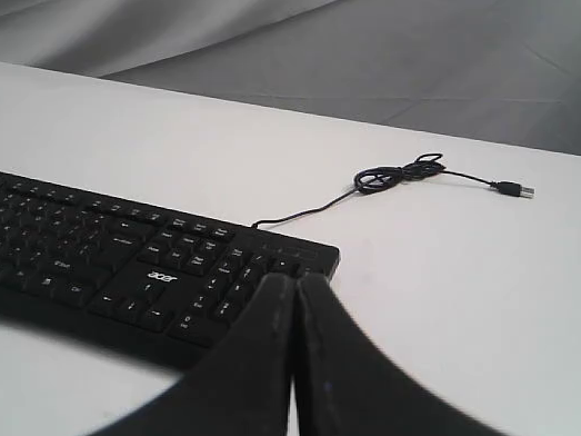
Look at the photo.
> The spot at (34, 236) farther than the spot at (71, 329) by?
68mm
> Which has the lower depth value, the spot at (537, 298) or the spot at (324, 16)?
the spot at (537, 298)
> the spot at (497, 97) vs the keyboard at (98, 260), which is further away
the spot at (497, 97)
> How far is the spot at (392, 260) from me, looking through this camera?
452mm
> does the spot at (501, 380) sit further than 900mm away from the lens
no
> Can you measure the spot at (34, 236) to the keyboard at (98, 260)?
66mm
